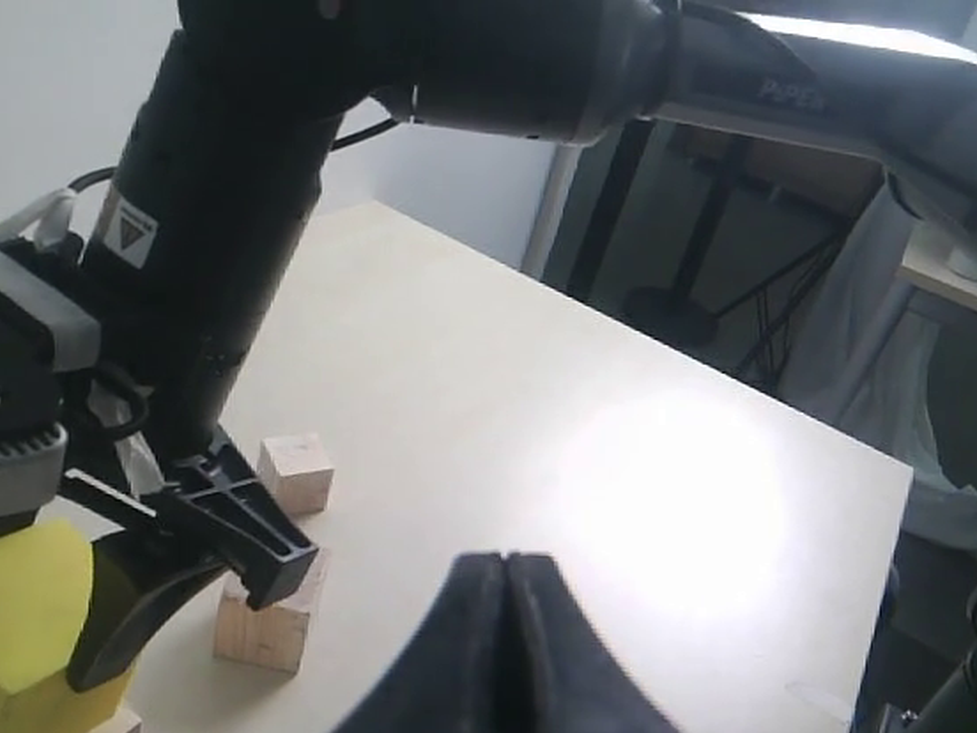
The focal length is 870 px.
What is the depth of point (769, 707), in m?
0.561
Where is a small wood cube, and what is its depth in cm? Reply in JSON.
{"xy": [296, 470], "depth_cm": 57.3}
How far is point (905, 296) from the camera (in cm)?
180.2
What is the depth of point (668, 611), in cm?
60.8
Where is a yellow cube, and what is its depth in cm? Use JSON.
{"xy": [16, 592], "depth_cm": 31.2}
